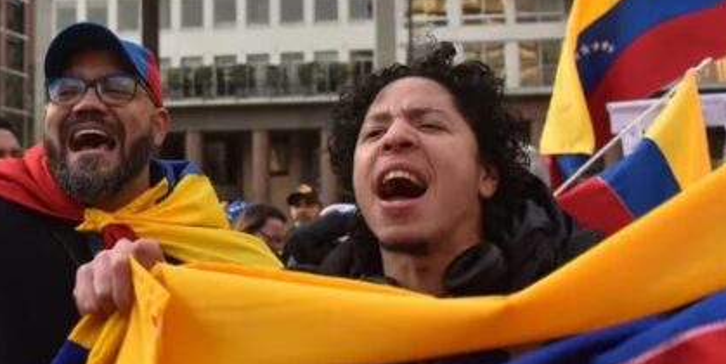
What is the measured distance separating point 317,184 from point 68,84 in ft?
135

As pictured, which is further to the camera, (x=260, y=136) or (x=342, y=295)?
(x=260, y=136)

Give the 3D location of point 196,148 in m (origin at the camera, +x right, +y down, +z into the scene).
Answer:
(-7.30, -1.48, 48.52)

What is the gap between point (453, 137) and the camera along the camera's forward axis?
2439 mm

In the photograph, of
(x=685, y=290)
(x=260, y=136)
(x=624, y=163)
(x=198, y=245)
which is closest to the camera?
(x=685, y=290)

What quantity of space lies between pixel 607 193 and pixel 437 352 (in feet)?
11.5

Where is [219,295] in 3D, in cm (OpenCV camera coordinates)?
(-26, 21, 201)

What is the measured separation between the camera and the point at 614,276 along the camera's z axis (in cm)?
179

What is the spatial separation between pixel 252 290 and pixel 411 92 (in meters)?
0.71

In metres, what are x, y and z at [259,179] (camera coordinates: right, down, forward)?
(-4.41, -0.11, 47.01)

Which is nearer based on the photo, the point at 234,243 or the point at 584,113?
the point at 234,243

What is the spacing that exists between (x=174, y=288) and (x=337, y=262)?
0.57 metres

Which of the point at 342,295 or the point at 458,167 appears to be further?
the point at 458,167

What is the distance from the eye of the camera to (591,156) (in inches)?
260

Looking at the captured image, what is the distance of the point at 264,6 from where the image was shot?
50.2m

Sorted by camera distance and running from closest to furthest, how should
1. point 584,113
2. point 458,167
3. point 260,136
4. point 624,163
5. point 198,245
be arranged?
point 458,167, point 198,245, point 624,163, point 584,113, point 260,136

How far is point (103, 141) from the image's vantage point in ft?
9.57

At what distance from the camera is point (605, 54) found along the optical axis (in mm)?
7242

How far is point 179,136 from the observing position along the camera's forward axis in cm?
5001

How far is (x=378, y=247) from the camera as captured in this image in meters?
2.55

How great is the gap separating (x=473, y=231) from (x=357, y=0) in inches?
1876

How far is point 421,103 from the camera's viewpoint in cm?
248

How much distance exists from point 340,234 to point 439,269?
0.47 m
